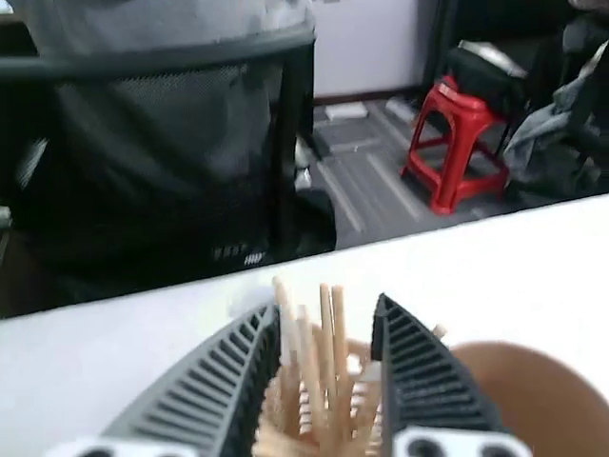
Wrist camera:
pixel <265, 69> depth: 547 millimeters
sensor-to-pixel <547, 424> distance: 183 millimeters
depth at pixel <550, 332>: 393 millimeters
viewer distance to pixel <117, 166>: 623 millimeters
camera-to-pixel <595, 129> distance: 1318 millimeters
